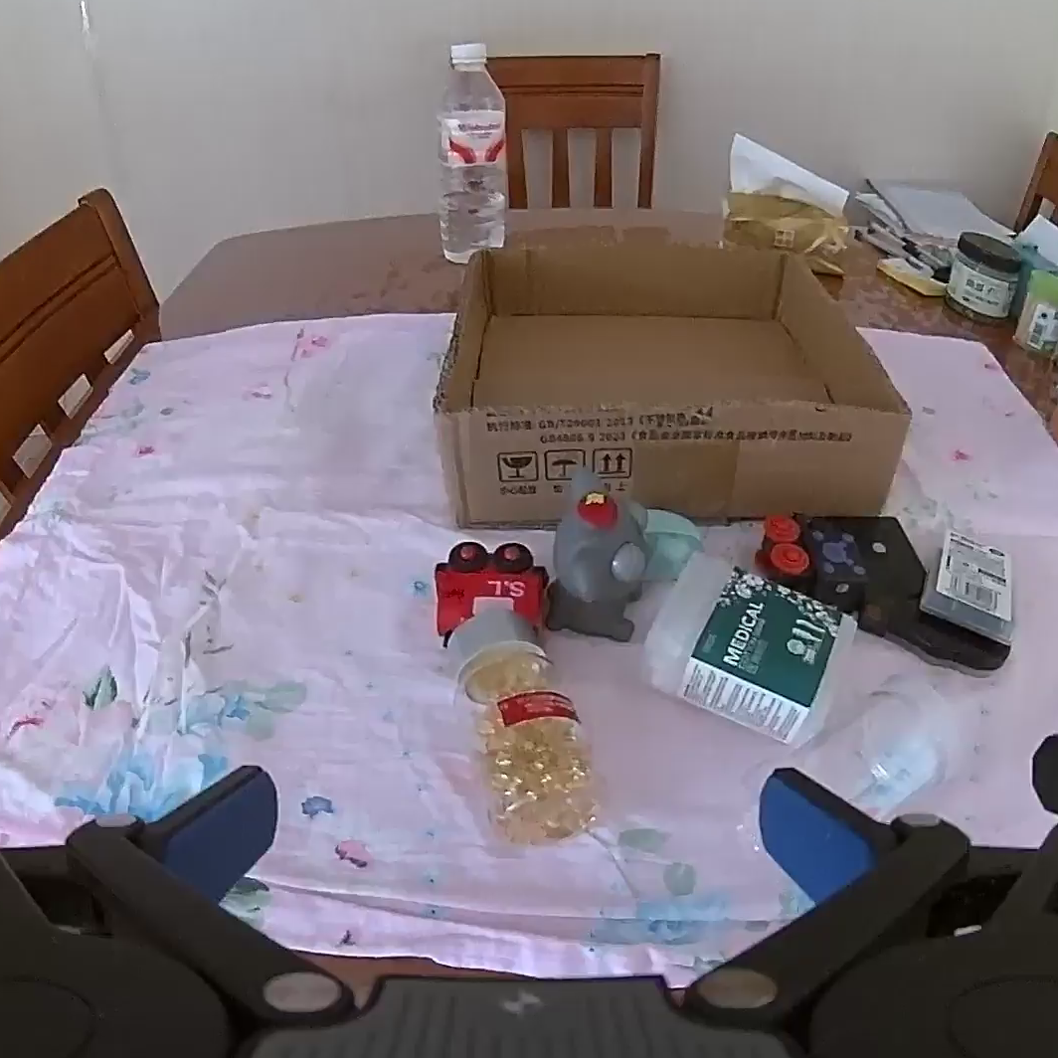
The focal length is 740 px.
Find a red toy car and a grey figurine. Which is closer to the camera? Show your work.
Red toy car: at (475, 574), depth ~ 34.5 cm
Grey figurine: at (603, 556), depth ~ 30.7 cm
Comparison: 30.7 < 34.5
Closer: grey figurine
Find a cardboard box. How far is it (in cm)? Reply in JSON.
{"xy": [707, 381], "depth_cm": 47.7}
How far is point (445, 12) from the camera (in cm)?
104.8
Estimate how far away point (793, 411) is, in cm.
34.4
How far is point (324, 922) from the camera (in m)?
0.258
